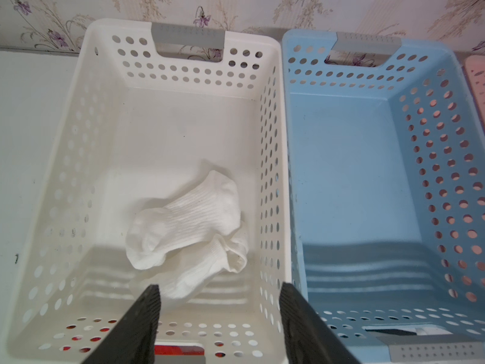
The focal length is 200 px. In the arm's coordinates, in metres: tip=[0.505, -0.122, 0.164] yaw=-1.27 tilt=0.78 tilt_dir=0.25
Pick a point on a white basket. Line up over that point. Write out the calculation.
White basket: pixel (75, 164)
Where the gripper would land: (215, 271)
Offset right in the image: about -0.140 m
Offset up in the image: about 0.094 m
Image right, in the arm's axes = (cos(yaw), sin(yaw)) = (cos(-1.27), sin(-1.27)) = (0.296, -0.955)
Image up, in the arm's axes = (-sin(yaw), cos(yaw)) = (0.955, 0.296)
Move = offset right * image right + offset up * image up = -0.140 * (0.296, -0.955) + 0.094 * (0.955, 0.296) = (0.048, 0.162) m
New position = tip + move = (0.505, -0.122) + (0.048, 0.162) = (0.553, 0.040) m
Length of the move = sqrt(0.048^2 + 0.162^2) = 0.169 m
Lined up to begin with (within 0.02 m)? 0.169 >= 0.02, so no
